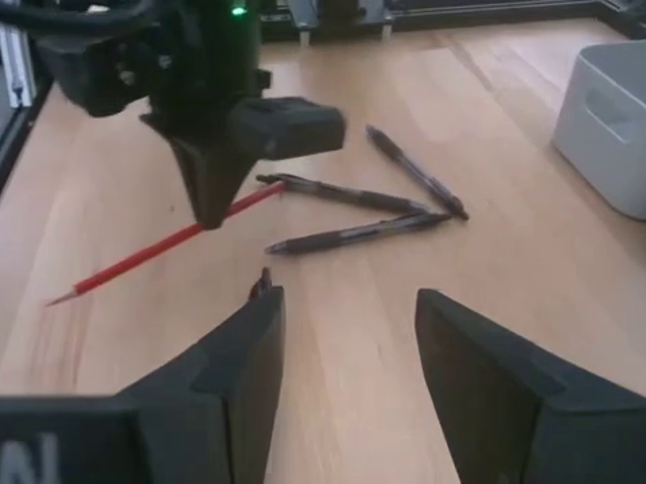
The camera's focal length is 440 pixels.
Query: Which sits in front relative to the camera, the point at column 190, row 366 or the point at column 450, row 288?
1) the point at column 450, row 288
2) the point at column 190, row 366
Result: 2
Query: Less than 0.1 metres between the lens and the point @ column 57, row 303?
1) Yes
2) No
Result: 2
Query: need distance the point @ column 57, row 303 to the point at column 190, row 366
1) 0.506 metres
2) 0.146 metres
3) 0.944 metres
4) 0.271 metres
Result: 4
